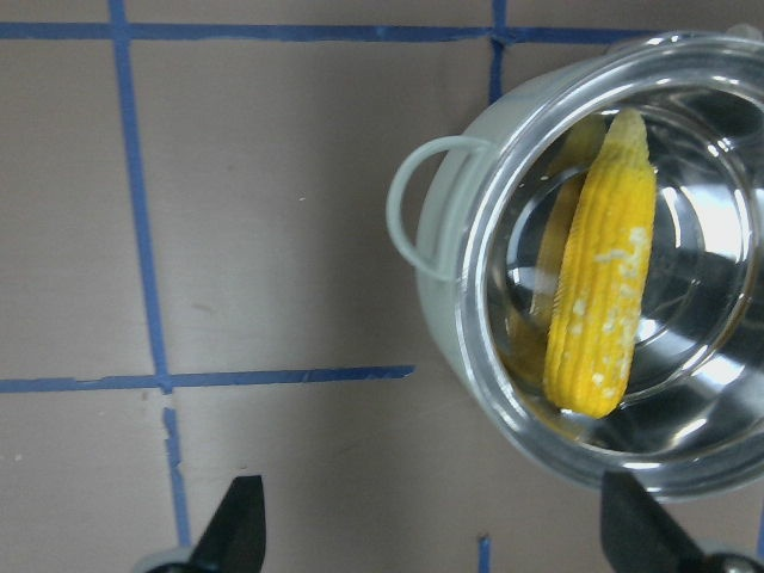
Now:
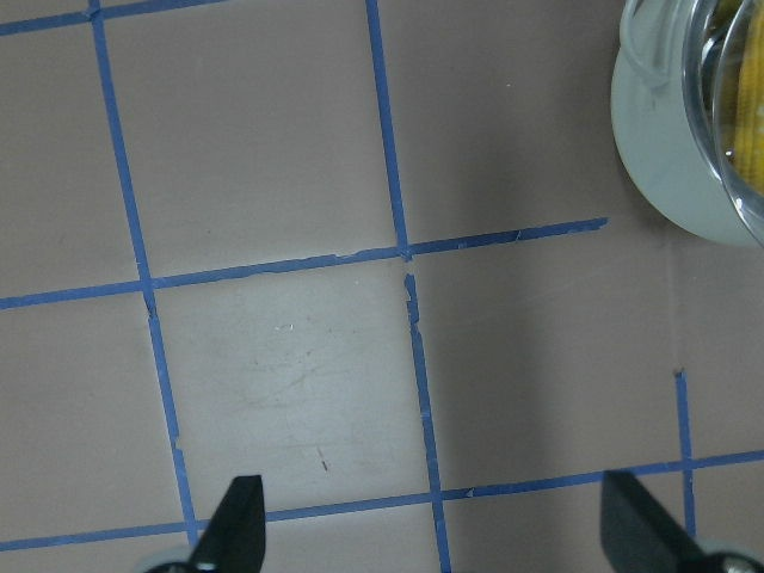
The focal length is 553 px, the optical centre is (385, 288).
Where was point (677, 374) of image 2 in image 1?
[480, 539]
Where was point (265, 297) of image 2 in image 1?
out of view
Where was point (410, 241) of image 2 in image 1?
[171, 371]
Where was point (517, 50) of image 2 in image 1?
[319, 156]
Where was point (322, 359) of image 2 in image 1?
[57, 497]
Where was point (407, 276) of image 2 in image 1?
[166, 410]
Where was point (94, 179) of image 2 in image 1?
out of view
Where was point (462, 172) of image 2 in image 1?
[241, 296]
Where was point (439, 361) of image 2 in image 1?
[203, 509]
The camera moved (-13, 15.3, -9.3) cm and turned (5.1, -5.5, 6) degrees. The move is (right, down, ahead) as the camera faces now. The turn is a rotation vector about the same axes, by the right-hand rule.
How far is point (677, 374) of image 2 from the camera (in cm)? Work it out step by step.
Match in image 1: (480, 539)
Lens distortion: small
Corrected for the turn = (480, 539) rotated by (-5.1, 5.5, -6) degrees = (572, 593)
Parallax in y = 593 − 374 = 219 px
Pixels from centre = 593 − 288 = 305 px
Depth = (focal length × move down − pixels from centre × move ahead) ÷ parallax = (553 × 15.3 − 305 × (-9.3)) ÷ 219 = (8460.9 − (-2836.5)) ÷ 219 = 11297.4 ÷ 219 = 51.6 cm
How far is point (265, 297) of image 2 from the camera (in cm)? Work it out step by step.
Match in image 1: out of view, so can't triangulate
Depth by eye ≈ 50.9 cm
